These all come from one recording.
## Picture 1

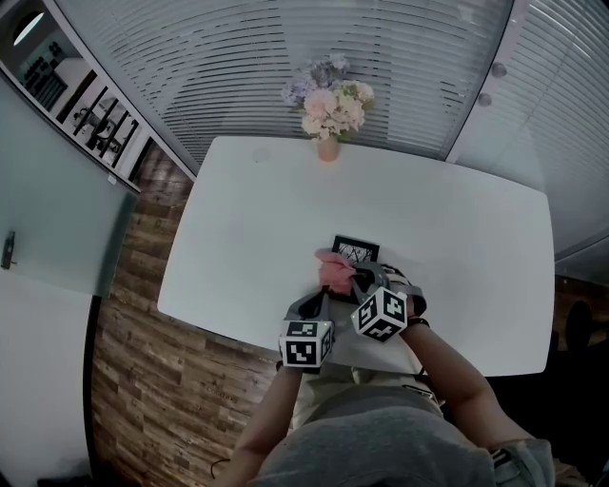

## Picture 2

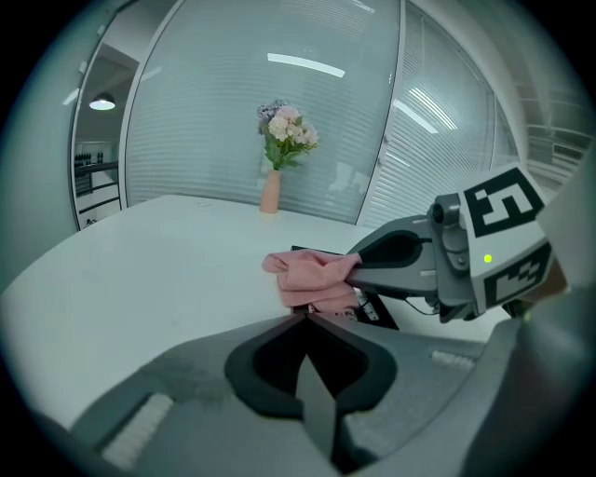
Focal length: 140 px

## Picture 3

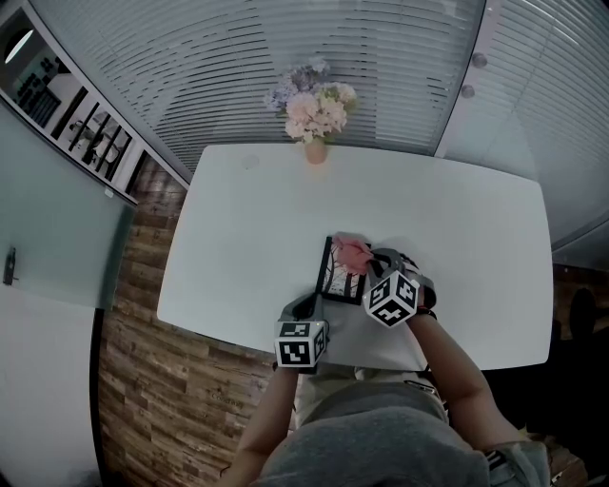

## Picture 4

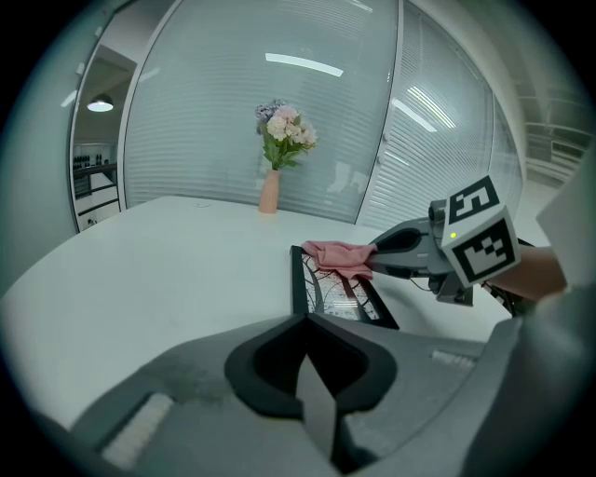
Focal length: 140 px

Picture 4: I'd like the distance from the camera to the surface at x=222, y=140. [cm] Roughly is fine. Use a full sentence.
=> The picture puts the surface at x=222, y=140 at a depth of 39 centimeters.
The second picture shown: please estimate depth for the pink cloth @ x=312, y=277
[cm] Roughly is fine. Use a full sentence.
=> In camera coordinates, the pink cloth @ x=312, y=277 has a depth of 14 centimeters.
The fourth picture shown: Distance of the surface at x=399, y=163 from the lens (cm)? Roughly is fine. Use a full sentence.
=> The range from the camera to the surface at x=399, y=163 is 47 centimeters.
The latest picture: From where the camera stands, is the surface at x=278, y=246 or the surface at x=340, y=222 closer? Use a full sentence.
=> Looking at the surface at x=278, y=246 and the surface at x=340, y=222, the camera sits closer to the surface at x=278, y=246.
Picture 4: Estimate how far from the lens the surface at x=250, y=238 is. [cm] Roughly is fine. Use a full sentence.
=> Along the camera's viewing axis, the surface at x=250, y=238 is 25 centimeters out.
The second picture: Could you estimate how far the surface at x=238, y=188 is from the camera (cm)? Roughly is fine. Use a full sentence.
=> The surface at x=238, y=188 has a depth from the camera of 47 centimeters.
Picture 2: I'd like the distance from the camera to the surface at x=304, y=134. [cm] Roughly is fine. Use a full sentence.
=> The distance from the camera to the surface at x=304, y=134 comes out to 29 centimeters.
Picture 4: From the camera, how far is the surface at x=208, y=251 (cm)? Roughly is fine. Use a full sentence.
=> The range from the camera to the surface at x=208, y=251 is 18 centimeters.
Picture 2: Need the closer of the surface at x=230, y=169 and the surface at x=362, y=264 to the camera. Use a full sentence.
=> Weighing the surface at x=230, y=169 against the surface at x=362, y=264 for camera distance, the nearer is the surface at x=362, y=264.
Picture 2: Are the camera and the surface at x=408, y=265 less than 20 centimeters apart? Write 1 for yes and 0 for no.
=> 1
